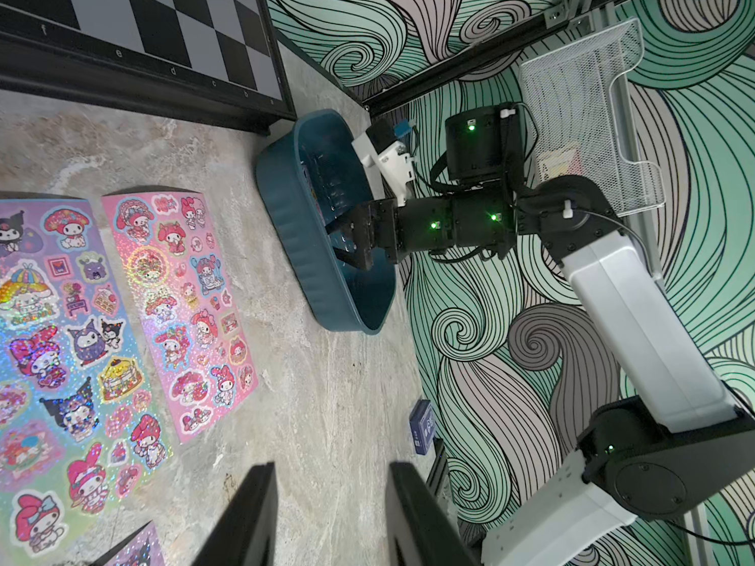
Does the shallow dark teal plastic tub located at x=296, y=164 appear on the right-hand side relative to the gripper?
No
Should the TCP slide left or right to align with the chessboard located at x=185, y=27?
Left!
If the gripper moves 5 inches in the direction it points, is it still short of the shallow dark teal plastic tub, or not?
Yes
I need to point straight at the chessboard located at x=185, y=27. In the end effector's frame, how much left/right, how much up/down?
The gripper should go 4.5 inches to the left and 5.3 inches up.
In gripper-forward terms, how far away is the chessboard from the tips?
The chessboard is 10.1 inches ahead.
